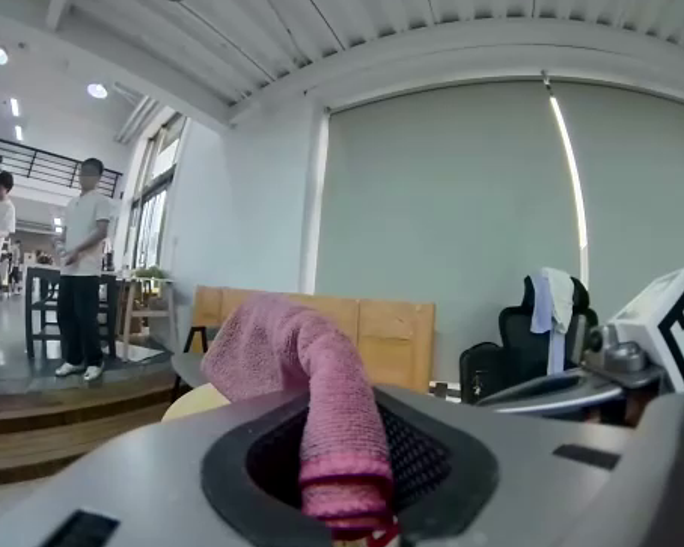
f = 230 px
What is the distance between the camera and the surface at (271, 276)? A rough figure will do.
Around 167 centimeters.

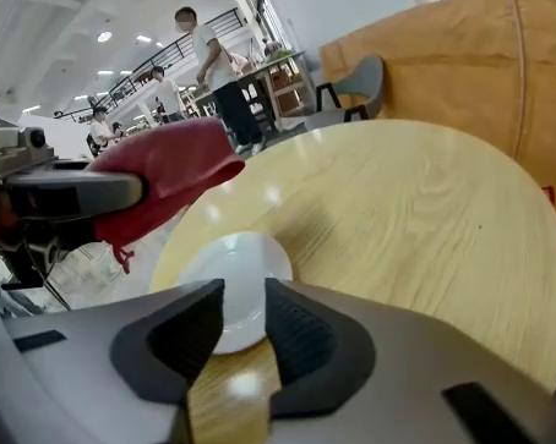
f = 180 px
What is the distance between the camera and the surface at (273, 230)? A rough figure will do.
Around 26 centimeters.

